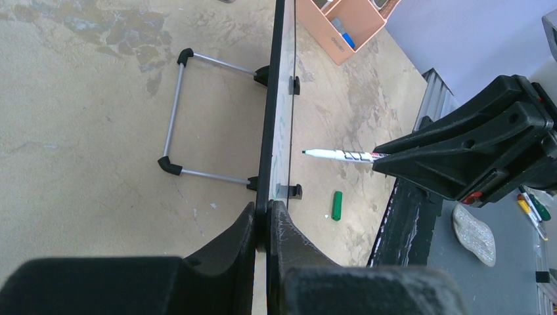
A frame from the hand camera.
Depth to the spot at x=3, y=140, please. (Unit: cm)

23.0 cm

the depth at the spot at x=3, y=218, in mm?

216 mm

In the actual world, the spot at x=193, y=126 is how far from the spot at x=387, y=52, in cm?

52.3 cm

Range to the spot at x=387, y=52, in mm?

654 mm

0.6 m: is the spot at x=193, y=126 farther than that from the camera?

nope

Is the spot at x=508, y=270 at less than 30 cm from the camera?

nope

